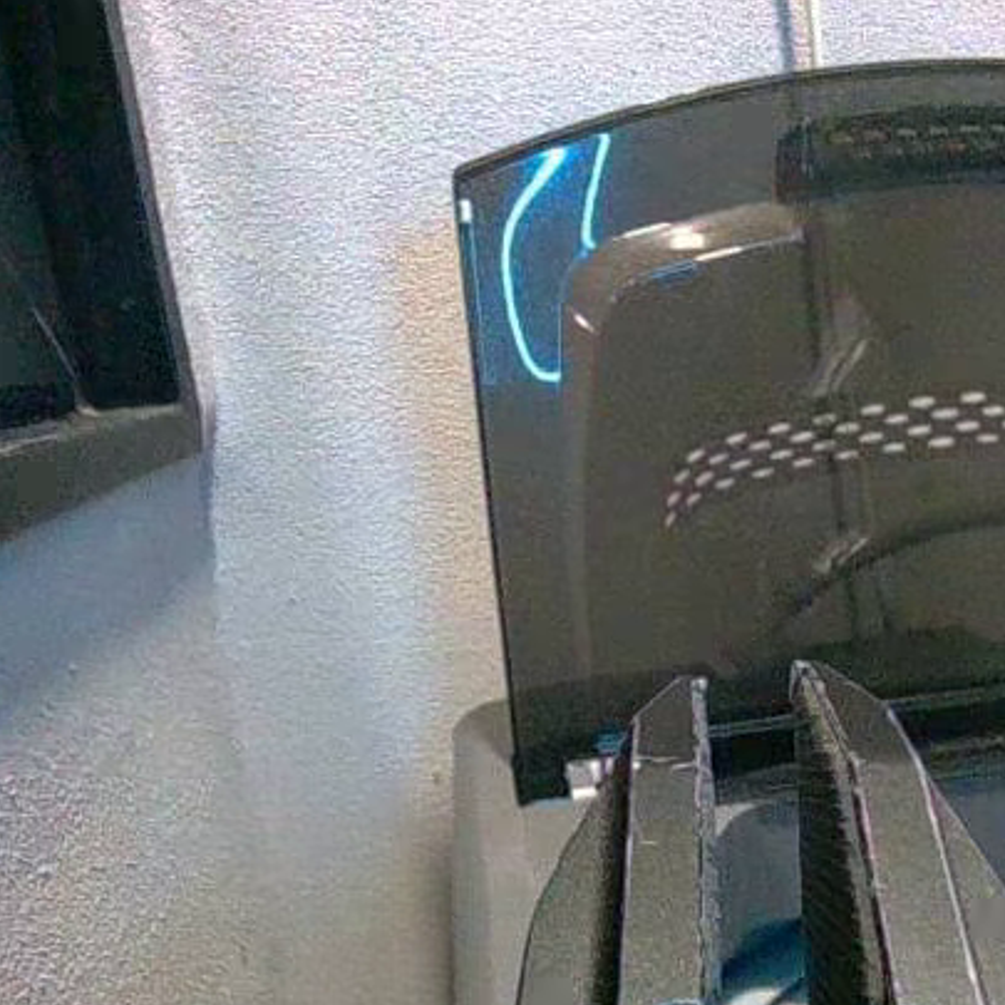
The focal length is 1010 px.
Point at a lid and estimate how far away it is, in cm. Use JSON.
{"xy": [919, 375], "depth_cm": 47.7}
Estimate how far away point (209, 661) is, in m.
0.57
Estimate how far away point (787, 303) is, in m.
0.46
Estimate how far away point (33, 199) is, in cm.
49.7
